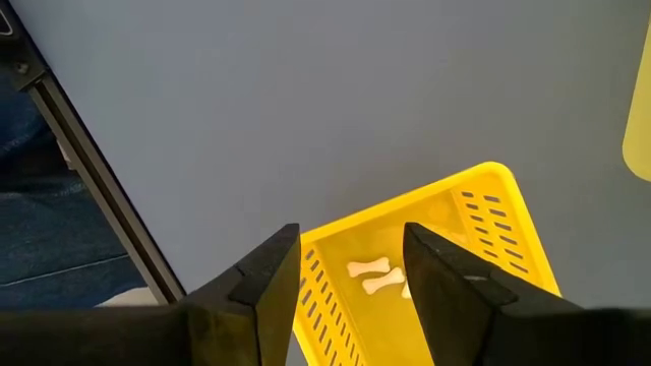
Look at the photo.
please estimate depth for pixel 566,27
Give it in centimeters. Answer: 17.4 centimeters or so.
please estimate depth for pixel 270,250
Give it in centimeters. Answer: 8.1 centimeters or so.
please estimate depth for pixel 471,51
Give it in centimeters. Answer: 18.2 centimeters or so.
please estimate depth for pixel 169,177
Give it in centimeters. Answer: 21.4 centimeters or so.
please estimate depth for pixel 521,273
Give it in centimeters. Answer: 15.4 centimeters or so.
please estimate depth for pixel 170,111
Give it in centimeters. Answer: 20.7 centimeters or so.
